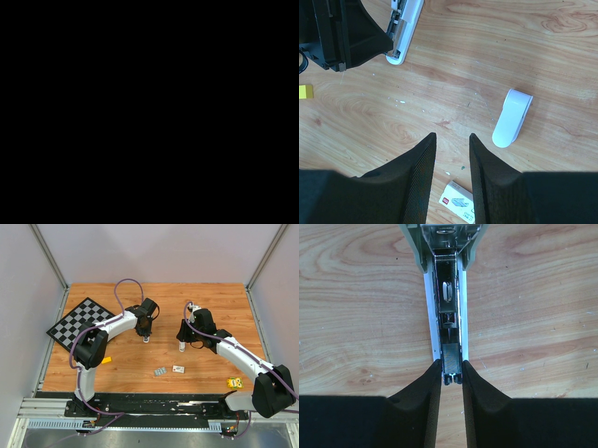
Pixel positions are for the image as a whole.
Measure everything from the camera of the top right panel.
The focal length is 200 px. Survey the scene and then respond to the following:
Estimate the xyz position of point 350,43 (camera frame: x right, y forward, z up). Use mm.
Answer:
(-101, 211, 70)

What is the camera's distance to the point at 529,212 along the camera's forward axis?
0.102 ft

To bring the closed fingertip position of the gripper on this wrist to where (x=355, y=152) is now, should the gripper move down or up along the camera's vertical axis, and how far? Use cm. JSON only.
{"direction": "down", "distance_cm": 5.3}

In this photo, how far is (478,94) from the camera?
0.857ft

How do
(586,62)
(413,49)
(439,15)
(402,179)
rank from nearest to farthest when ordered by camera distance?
1. (402,179)
2. (586,62)
3. (439,15)
4. (413,49)

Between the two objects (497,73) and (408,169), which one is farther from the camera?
(497,73)

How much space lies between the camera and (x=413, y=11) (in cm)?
27.7

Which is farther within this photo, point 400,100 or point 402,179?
point 400,100

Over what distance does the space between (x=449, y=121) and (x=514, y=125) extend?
0.323 ft

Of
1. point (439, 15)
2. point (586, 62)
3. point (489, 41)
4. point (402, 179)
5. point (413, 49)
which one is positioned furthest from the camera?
point (413, 49)

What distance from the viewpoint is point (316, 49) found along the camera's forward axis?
0.614 feet

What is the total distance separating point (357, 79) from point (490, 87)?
0.226m

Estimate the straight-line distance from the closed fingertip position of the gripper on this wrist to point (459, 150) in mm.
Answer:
134

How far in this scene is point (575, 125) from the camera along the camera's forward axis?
217 mm

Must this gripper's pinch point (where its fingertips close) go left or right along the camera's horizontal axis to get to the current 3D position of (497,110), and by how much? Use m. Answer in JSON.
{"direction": "right", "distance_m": 0.060}

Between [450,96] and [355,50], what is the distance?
0.126 meters

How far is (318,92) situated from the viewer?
1.269ft

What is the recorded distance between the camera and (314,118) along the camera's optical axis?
0.398 meters

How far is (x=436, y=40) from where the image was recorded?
0.917ft

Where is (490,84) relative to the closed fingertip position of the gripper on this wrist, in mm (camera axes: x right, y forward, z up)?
(51, 104, 54)

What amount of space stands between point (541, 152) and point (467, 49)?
0.522 ft

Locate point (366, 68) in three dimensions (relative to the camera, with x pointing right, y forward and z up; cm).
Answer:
(-13.2, 33.4, 7.1)

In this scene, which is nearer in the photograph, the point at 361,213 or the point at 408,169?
the point at 361,213

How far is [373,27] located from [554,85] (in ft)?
0.711

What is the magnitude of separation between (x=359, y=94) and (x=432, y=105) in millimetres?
140

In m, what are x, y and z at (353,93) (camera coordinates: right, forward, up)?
(-0.161, 0.351, 0.032)

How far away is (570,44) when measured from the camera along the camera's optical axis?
0.699 feet
